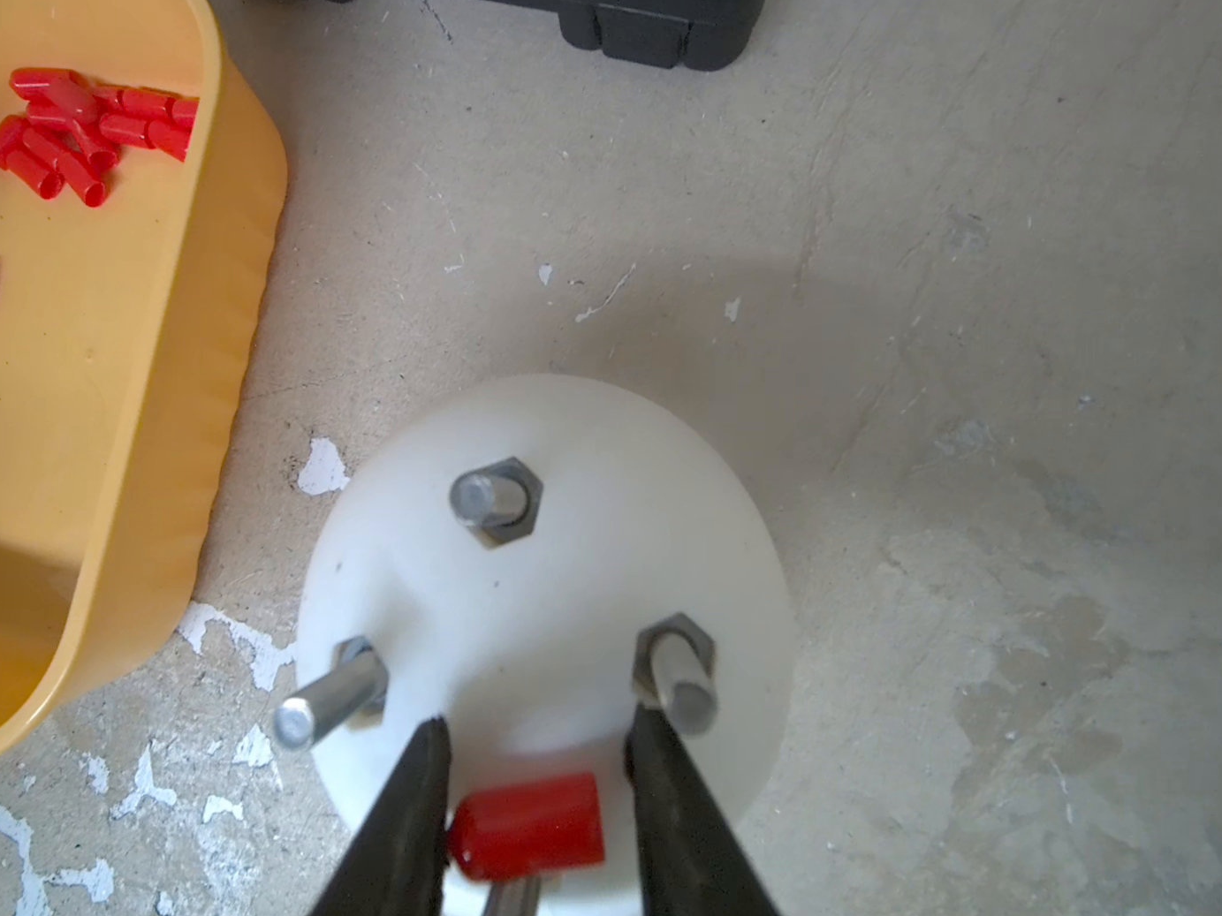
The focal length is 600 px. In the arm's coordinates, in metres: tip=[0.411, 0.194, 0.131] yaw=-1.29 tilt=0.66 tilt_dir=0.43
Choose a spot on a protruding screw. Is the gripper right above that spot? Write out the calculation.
Protruding screw: at (512, 903)
Going straight down, the gripper lands at: (539, 753)
Gap right in the picture ≈ -0.003 m
Gap up in the picture ≈ -0.016 m
Picture right, in the arm's axes = (cos(yaw), sin(yaw)) = (cos(-1.29), sin(-1.29)) = (0.277, -0.961)
Picture up, in the arm's axes = (-sin(yaw), cos(yaw)) = (0.961, 0.277)
Move = gap right * picture right + gap up * picture up = -0.003 * (0.277, -0.961) + (-0.016) * (0.961, 0.277) = (-0.016, -0.002) m
Target = tip + move = (0.411, 0.194) + (-0.016, -0.002) = (0.395, 0.192) m
Distance to move = sqrt((-0.016)^2 + (-0.002)^2) = 0.016 m
Lined up (within 0.02 m)? 0.016 < 0.02, so yes
